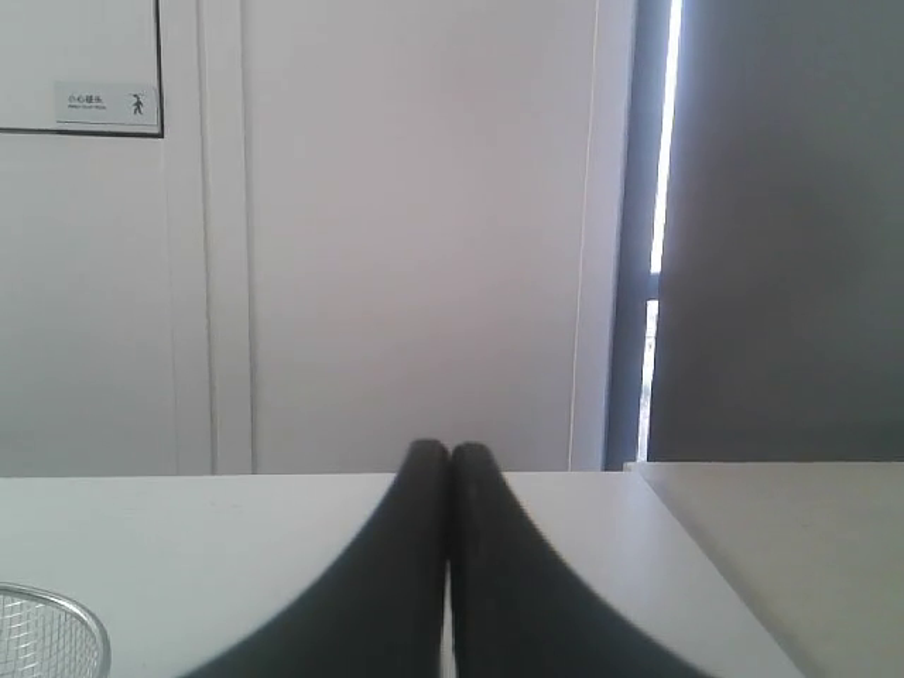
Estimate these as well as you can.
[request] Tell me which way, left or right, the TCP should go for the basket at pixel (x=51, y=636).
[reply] Left, as far as I can tell.
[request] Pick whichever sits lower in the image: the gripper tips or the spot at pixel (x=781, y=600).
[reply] In the image, the spot at pixel (x=781, y=600) appears lower than the gripper tips.
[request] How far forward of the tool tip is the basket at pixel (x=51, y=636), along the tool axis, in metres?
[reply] 0.22 metres forward.
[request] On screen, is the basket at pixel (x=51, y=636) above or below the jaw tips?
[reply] In the 2D image, the basket at pixel (x=51, y=636) is below the jaw tips.
